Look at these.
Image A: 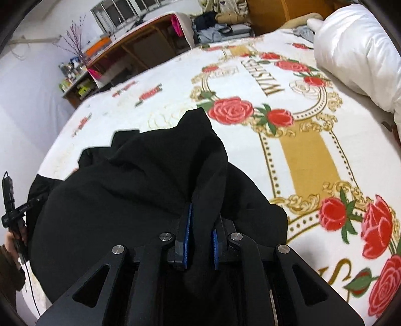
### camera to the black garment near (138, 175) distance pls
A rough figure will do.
approximately 17 centimetres

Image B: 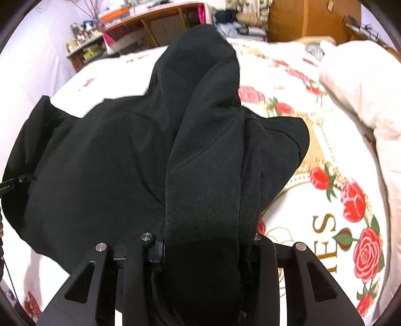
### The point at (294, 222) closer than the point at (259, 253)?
no

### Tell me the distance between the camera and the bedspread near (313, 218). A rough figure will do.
approximately 18 centimetres

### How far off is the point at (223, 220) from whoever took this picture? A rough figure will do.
approximately 7 centimetres

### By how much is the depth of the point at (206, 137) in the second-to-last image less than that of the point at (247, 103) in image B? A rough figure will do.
18 centimetres

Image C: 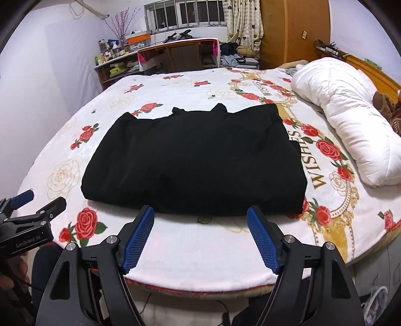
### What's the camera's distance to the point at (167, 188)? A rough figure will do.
approximately 28 centimetres

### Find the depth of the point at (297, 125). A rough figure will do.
approximately 53 centimetres

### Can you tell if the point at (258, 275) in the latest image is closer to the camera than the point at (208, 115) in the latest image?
yes

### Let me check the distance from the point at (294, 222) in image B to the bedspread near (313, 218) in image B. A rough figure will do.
approximately 4 centimetres

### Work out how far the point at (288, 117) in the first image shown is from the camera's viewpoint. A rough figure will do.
approximately 24 centimetres

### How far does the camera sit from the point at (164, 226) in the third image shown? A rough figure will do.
approximately 30 centimetres

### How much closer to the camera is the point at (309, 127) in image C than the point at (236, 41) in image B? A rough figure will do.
15 centimetres

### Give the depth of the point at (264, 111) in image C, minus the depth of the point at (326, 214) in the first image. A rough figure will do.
23 centimetres

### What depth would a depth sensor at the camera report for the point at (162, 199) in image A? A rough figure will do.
approximately 16 centimetres

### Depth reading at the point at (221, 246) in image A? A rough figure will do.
approximately 7 centimetres

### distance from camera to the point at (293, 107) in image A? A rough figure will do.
approximately 25 centimetres

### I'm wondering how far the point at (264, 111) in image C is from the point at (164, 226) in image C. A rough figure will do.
approximately 38 centimetres

